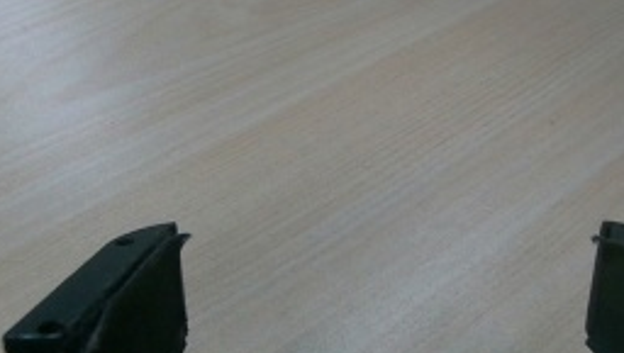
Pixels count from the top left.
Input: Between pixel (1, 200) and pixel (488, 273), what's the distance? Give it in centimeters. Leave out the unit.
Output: 13.9
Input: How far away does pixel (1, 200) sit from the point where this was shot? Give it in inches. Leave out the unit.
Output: 6.2
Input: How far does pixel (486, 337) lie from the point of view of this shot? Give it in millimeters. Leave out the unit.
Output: 120
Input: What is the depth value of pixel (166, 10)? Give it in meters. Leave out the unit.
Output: 0.221
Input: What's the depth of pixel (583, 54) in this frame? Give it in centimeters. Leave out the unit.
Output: 18.8
